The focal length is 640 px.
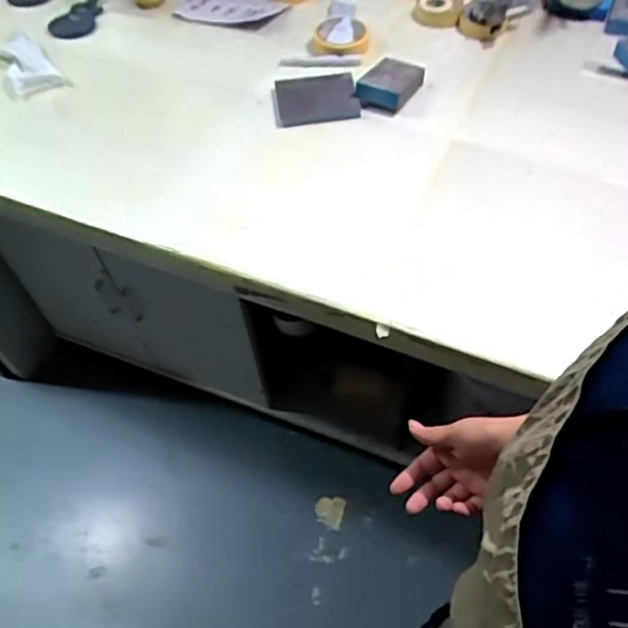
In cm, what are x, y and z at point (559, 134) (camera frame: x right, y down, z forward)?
(34.4, -25.1, 88.4)

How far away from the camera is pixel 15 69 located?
1.007 meters

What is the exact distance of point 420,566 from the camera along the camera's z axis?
1.277 metres

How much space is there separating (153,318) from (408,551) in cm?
71.2

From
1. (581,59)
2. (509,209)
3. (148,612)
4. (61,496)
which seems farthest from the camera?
(61,496)

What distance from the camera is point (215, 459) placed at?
1410 mm

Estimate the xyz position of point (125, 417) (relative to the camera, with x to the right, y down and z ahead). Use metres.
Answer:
(-0.435, 0.242, 1.493)

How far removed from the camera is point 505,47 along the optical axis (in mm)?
974

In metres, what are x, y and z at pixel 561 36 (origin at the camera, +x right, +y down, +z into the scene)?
(0.383, -0.428, 0.979)

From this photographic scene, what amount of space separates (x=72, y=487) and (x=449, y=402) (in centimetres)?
84.5

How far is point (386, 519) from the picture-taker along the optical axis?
1315 millimetres

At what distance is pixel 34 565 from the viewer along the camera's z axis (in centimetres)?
132.7

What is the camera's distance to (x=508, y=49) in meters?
0.970

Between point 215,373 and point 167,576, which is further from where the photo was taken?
point 215,373

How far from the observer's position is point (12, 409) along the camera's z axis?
60.90 inches

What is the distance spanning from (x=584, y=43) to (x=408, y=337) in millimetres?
580

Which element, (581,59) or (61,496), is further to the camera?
(61,496)

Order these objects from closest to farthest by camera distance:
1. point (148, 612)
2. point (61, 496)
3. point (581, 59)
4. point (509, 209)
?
point (509, 209)
point (581, 59)
point (148, 612)
point (61, 496)

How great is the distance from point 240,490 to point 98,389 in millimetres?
455

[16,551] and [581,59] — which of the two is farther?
[16,551]

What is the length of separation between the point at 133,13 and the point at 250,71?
28.3 centimetres

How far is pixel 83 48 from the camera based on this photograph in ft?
3.407

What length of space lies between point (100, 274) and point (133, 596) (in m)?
0.637
